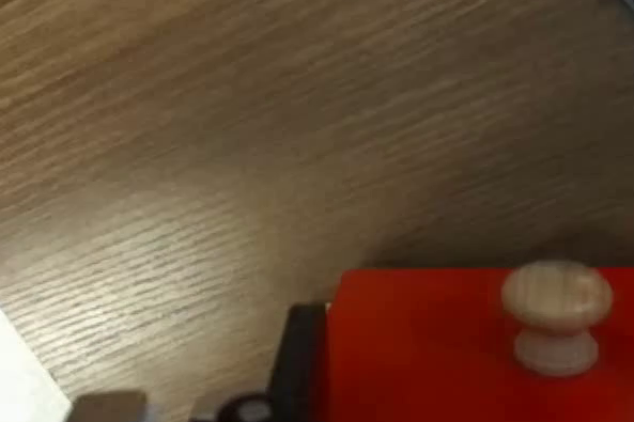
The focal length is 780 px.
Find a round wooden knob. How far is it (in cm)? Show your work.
Position in the image: (555, 291)
Edge pixels: (536, 372), (566, 262)
Apparent span = √((566 - 536)² + (372 - 262)²) = 114 px
True span ≈ 2.6 cm
Depth = focal length × true span / apparent span = 780 × 2.6 / 114 = 17.8 cm
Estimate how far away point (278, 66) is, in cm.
21.7
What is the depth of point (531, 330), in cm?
17.5
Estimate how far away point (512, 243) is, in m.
0.231
